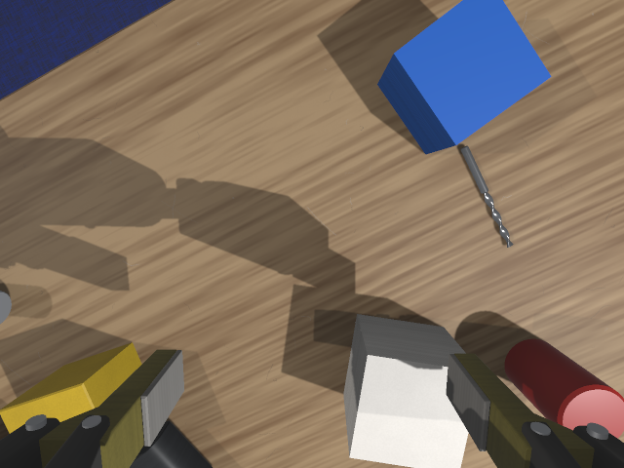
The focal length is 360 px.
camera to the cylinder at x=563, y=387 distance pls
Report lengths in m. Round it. 0.16 metres.
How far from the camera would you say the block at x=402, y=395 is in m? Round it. 0.16 metres.
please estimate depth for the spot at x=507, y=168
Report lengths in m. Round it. 0.19 metres.
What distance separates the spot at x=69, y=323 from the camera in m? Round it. 0.21 metres.
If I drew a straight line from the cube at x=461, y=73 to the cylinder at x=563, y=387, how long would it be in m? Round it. 0.14 metres.
